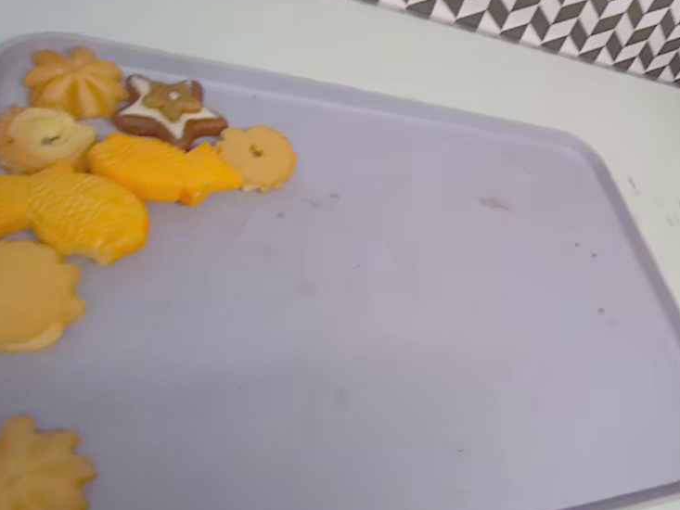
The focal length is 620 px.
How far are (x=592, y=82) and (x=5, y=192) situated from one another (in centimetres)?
52.4

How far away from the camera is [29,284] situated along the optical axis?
0.275 m

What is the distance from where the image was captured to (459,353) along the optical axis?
33.8 centimetres

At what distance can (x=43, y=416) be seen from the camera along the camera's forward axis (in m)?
0.263

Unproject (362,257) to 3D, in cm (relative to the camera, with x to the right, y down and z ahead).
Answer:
(1.6, 0.1, 35.6)

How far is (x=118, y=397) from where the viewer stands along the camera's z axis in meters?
0.275

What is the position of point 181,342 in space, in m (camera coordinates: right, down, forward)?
(-0.064, 0.035, 0.297)

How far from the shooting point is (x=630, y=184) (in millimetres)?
511

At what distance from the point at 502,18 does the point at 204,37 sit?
29.8 centimetres

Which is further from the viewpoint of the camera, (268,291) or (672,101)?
(672,101)

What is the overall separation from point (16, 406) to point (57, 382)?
0.015m

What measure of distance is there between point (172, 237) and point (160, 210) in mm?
17

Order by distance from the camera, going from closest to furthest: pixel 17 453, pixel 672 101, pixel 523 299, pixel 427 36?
pixel 17 453 < pixel 523 299 < pixel 427 36 < pixel 672 101

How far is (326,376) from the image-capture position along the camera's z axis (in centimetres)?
30.7

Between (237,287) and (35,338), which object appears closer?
(35,338)

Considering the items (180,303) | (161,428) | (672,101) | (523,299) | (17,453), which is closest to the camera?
(17,453)

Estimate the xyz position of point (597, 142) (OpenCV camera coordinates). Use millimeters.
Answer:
(239, -97, 534)

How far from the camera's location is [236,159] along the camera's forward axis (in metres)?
0.354

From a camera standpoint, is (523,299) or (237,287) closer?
(237,287)

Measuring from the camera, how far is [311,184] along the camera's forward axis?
1.235 ft

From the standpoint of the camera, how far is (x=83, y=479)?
0.825 feet

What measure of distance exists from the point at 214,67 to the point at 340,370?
0.195 m

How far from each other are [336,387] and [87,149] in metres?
0.157
